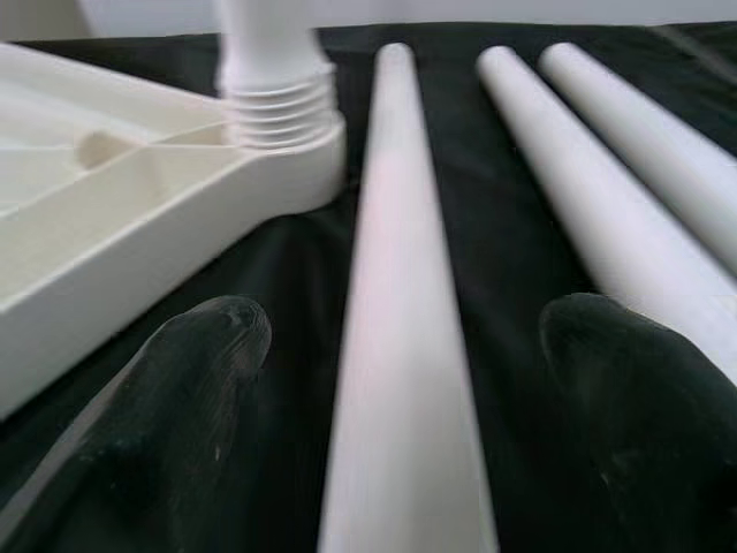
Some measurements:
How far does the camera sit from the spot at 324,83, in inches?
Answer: about 8.8 in
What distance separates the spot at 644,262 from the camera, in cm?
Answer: about 17.0 cm
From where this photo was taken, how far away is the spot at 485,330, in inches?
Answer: about 7.0 in
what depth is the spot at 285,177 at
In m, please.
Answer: about 0.234 m
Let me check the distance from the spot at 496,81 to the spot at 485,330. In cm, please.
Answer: about 23.1 cm
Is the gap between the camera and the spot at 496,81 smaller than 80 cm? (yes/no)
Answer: yes
